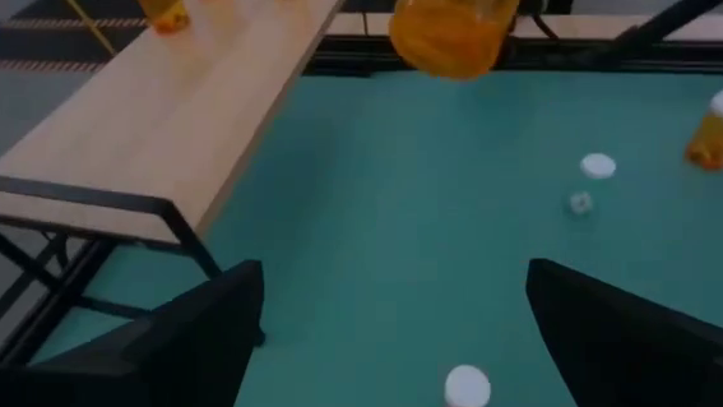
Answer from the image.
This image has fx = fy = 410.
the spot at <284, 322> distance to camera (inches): 14.2
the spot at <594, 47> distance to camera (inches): 20.8
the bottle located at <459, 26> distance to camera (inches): 5.1
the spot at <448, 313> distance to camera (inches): 13.7
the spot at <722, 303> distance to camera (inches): 12.9
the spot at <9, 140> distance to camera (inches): 83.1
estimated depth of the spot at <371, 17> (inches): 27.0
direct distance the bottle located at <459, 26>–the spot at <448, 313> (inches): 10.5
